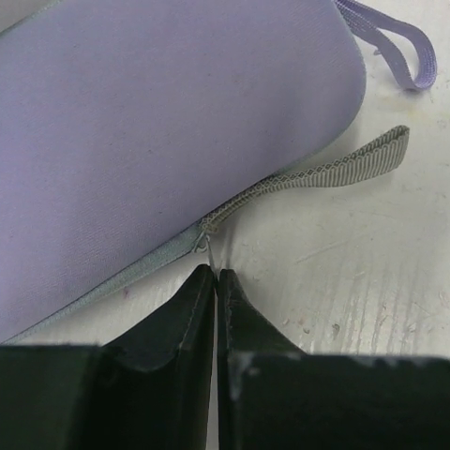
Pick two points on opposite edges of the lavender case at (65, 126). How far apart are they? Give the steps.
Physical size ≈ 7.1 cm
Edge pixels: (6, 31), (144, 254)
Size in pixels = sqrt((144 - 6)^2 + (254 - 31)^2) = 262 px
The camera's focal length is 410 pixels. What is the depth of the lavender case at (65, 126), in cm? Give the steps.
Distance = focal length * physical size / size in pixels = 410 * 7.1 / 262 = 11.1 cm
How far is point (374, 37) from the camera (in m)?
0.166
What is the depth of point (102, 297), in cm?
15.8
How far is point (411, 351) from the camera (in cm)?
14.9
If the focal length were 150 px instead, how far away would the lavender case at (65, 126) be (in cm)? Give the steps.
Distance = focal length * physical size / size in pixels = 150 * 7.1 / 262 = 4.1 cm
